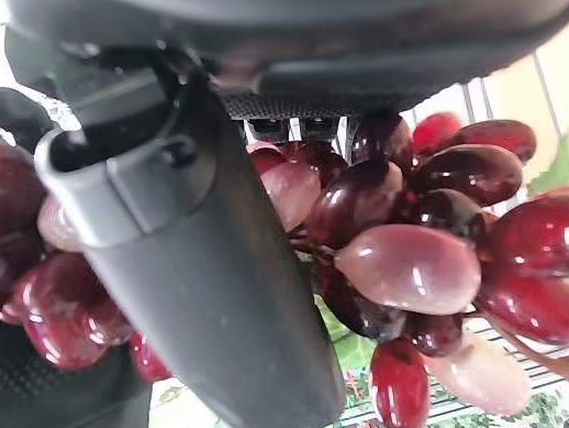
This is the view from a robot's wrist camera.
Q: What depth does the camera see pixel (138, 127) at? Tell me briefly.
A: Around 52 millimetres.
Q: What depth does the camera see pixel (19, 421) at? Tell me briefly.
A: Around 108 millimetres.
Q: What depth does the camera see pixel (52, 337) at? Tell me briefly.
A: Around 88 millimetres.
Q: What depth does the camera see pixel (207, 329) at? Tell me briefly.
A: Around 63 millimetres.
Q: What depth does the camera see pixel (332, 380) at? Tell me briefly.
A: Around 86 millimetres.
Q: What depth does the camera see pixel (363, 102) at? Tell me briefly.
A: Around 78 millimetres.
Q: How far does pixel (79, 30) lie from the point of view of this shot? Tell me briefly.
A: Approximately 46 millimetres.
